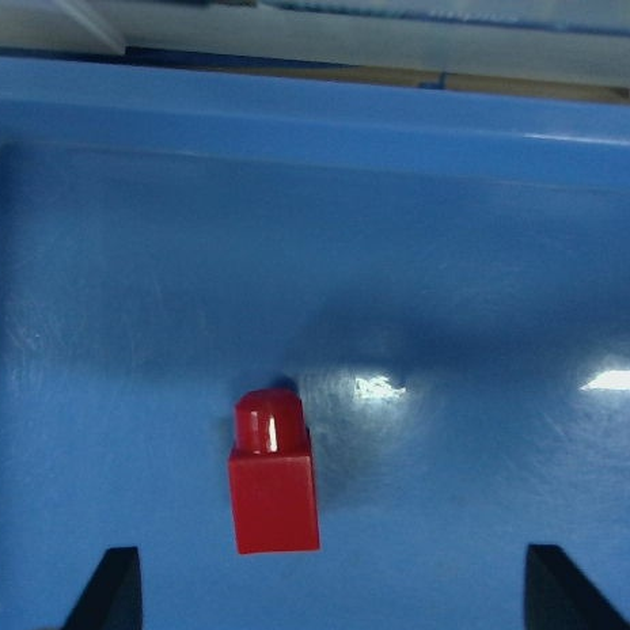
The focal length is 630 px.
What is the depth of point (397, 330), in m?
0.249
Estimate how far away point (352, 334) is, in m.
0.250
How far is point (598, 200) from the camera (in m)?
0.240
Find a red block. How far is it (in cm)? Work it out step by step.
Pixel: (270, 460)
Endpoints: (263, 390), (278, 550)
Size in the image = √((278 - 263)² + (550 - 390)²) = 161 px
Real size ≈ 5.9 cm
Distance = focal length × real size / size in the image = 630 × 5.9 / 161 = 23.1 cm
